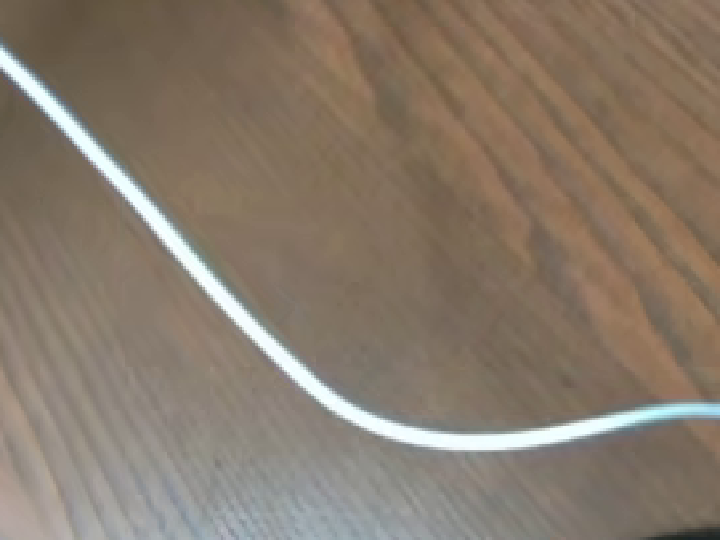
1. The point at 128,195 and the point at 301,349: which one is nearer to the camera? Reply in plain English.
Of the point at 128,195 and the point at 301,349, the shallower in depth is the point at 301,349.
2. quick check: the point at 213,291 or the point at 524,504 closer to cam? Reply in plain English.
Looking at the point at 213,291 and the point at 524,504, what sits nearer the lens is the point at 524,504.
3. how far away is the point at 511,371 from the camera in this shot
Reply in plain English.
Relative to the camera, the point at 511,371 sits at a depth of 268 millimeters.
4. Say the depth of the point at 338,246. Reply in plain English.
Along the camera's viewing axis, the point at 338,246 is 306 millimeters out.
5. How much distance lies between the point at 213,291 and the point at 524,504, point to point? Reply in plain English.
The straight-line distance between the point at 213,291 and the point at 524,504 is 135 millimeters.
